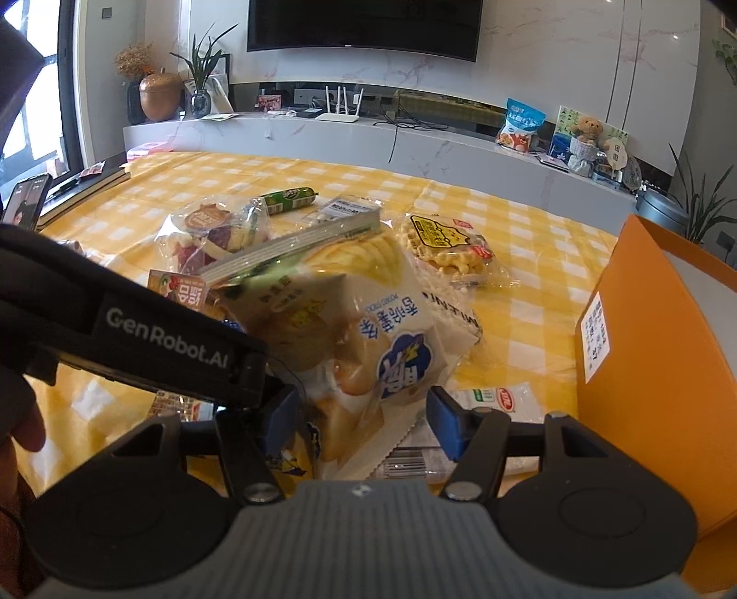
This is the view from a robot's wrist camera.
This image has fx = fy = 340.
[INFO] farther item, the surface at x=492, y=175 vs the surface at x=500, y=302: the surface at x=492, y=175
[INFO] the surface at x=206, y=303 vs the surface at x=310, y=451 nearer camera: the surface at x=310, y=451
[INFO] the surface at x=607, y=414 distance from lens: 147 mm
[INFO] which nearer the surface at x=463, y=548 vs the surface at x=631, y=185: the surface at x=463, y=548
